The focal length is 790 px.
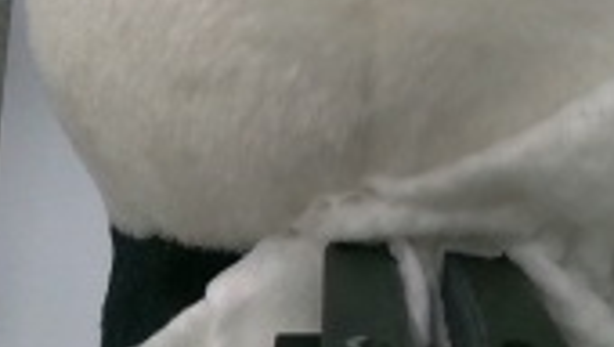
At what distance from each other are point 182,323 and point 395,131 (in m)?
0.044

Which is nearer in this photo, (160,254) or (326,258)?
(326,258)

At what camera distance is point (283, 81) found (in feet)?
0.334

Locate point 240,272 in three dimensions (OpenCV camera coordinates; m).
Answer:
(-0.010, 0.015, 0.116)

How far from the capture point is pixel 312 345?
9.1cm

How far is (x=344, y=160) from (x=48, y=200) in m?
0.243

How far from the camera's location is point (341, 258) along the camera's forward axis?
10.0 cm

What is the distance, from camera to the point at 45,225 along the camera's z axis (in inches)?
12.15

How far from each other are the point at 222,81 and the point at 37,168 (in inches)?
9.68

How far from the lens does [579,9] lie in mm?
92

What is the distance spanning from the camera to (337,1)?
0.367 feet

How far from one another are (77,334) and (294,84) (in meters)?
0.196

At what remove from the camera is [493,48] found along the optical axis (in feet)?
0.303

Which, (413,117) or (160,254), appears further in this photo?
(160,254)

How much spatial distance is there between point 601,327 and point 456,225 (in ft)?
0.072

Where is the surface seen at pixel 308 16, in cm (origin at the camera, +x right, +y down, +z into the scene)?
(0.0, -2.1, 10.6)

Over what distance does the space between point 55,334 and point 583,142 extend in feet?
0.731

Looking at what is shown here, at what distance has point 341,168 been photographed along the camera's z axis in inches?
4.00

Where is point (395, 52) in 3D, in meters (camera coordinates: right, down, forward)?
(0.011, -0.015, 0.100)

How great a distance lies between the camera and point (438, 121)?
0.314 ft
